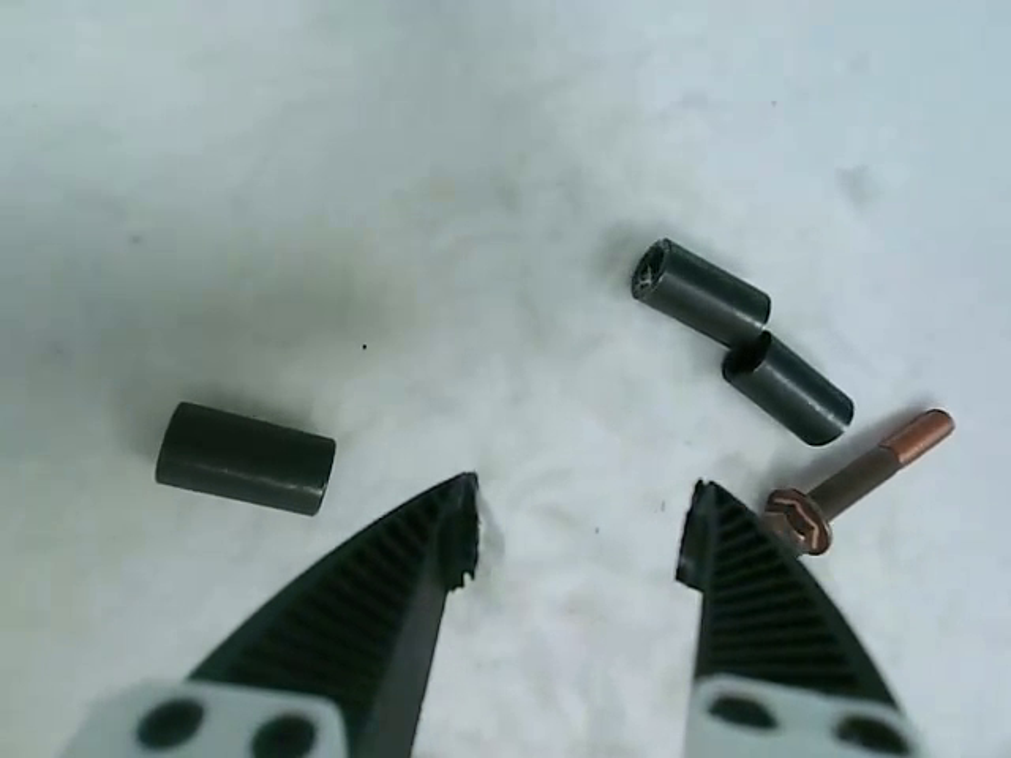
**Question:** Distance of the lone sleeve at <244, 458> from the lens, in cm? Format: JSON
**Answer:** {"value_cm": 14.5}

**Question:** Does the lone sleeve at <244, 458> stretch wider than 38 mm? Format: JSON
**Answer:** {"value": false}

